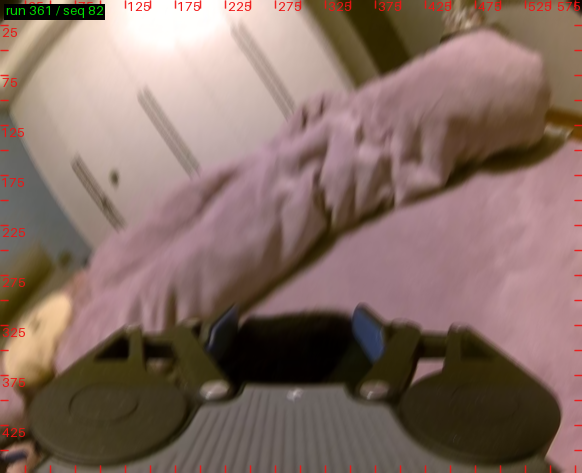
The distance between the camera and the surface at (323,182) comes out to 38.5 centimeters.
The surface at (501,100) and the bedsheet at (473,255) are 21.5 centimeters apart.
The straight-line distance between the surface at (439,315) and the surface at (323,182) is 24.6 centimeters.
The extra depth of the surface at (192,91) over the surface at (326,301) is 121.0 centimeters.
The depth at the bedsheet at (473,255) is 23.7 centimeters.
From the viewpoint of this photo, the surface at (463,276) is 22.9 centimeters away.
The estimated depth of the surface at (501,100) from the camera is 23.7 centimeters.
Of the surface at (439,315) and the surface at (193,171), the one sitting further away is the surface at (193,171).
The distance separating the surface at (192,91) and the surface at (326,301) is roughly 180.7 centimeters.
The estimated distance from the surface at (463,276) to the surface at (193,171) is 188.6 centimeters.
